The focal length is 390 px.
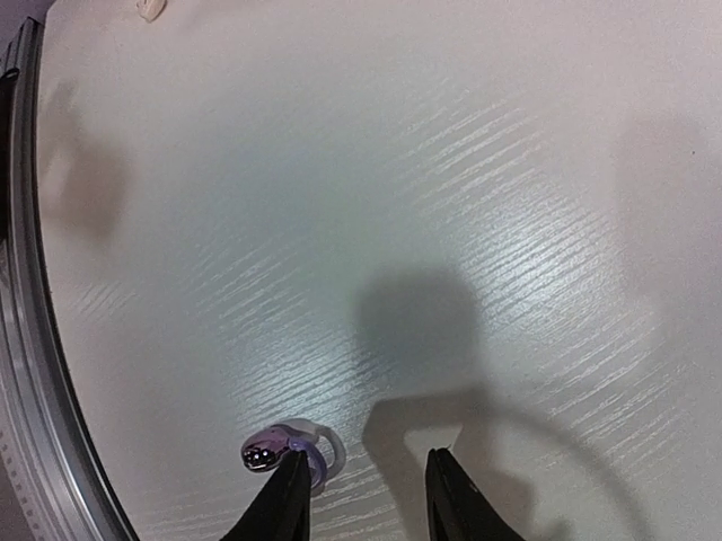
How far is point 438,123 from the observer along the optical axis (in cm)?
11.6

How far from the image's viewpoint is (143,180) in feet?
0.503

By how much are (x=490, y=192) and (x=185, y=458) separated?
5.96 inches

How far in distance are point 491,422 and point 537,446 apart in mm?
17

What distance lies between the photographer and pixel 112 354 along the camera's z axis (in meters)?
0.151

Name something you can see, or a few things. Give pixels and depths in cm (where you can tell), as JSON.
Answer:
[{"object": "chrome earbud", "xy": [271, 453]}, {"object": "table", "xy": [451, 169], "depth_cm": 11.3}]

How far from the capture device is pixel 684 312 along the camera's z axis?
8.8 centimetres

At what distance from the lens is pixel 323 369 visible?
119 mm

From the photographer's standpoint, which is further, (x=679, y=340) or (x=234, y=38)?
(x=234, y=38)

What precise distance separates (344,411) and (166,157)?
129mm

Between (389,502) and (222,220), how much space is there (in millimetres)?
115

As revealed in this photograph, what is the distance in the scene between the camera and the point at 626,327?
9.4 centimetres

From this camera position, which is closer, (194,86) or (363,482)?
(363,482)

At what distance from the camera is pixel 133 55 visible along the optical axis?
0.562 feet

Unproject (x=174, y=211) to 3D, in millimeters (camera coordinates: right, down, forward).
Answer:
(-78, -24, 145)

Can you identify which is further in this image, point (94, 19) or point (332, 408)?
point (94, 19)

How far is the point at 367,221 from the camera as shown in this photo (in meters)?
0.120

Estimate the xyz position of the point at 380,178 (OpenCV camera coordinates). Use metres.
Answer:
(0.006, -0.029, 0.120)
